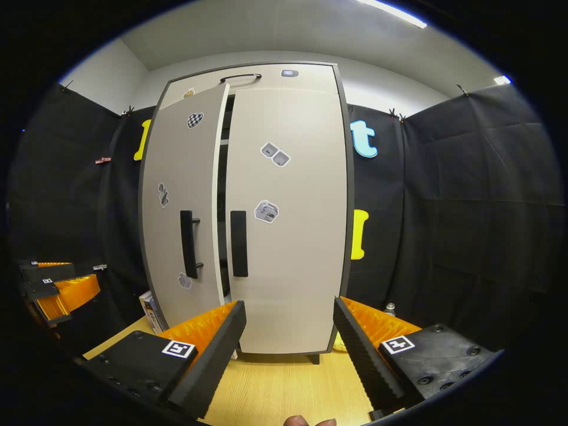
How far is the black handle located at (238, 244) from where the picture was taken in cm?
Roughly 35.3 centimetres
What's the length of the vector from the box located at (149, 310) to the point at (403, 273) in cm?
Roughly 141.9 centimetres
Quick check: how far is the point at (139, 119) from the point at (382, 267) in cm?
Roughly 201.2 centimetres
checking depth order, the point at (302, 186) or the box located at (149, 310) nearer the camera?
The point at (302, 186)
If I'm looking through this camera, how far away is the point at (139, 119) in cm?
Roughly 84.2 centimetres
